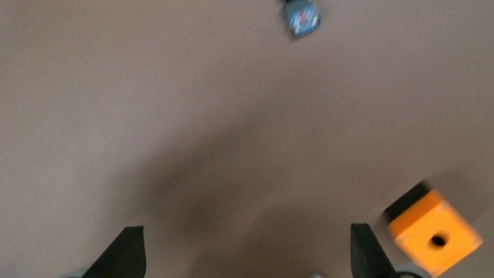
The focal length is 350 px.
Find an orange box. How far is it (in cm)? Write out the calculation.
Location: (431, 233)
Edges: (410, 257), (457, 212)
Span in pixels = sqrt((457 - 410)^2 + (257 - 212)^2) = 65 px
Real span: about 8.0 cm
Distance from the camera = focal length * real span / span in pixels = 350 * 8.0 / 65 = 43.1 cm
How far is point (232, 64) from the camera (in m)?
0.456
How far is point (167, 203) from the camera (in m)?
0.507
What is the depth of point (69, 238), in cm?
52.6
